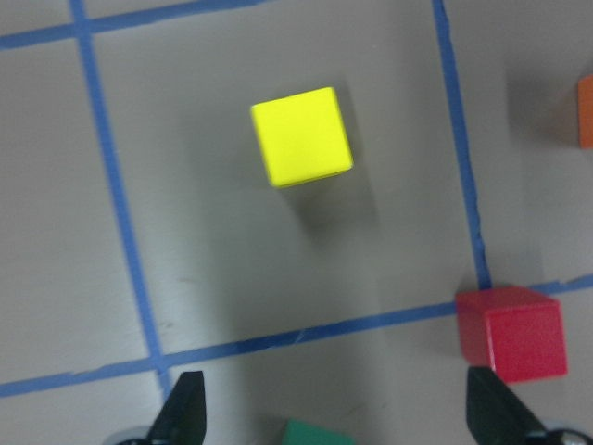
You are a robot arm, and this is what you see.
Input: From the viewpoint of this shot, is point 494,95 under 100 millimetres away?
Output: No.
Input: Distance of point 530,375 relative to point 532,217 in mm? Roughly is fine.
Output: 109
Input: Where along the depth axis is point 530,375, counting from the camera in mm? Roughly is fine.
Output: 265
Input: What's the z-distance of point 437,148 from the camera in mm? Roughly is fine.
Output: 302
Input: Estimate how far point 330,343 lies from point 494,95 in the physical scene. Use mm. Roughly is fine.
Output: 210
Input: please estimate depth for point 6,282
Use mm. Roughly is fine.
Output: 303
